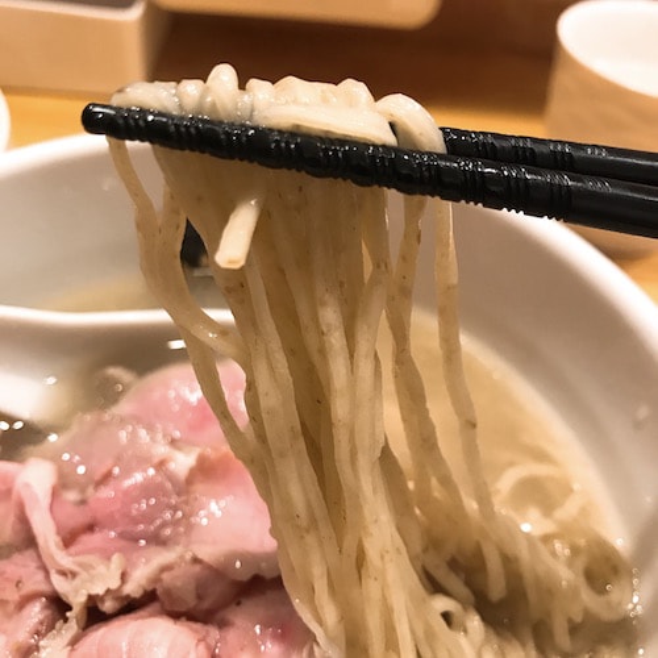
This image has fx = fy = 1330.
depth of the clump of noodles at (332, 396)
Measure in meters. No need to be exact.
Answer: It's about 0.25 meters away.
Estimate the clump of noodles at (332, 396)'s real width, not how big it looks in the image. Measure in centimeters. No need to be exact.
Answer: My estimate is 5 centimeters.
